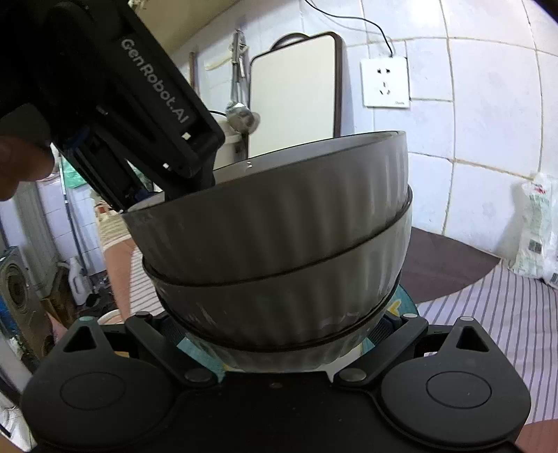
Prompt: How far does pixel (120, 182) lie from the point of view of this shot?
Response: 0.128 meters, roughly.

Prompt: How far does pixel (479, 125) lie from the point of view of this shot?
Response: 0.259 meters, roughly.

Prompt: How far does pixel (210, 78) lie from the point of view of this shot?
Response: 0.709 meters, roughly.

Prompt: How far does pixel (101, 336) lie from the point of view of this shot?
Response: 0.066 meters, roughly.

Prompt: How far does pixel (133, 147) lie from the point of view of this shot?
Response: 0.071 meters, roughly.

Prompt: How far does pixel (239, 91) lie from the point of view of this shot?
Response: 0.597 meters, roughly.

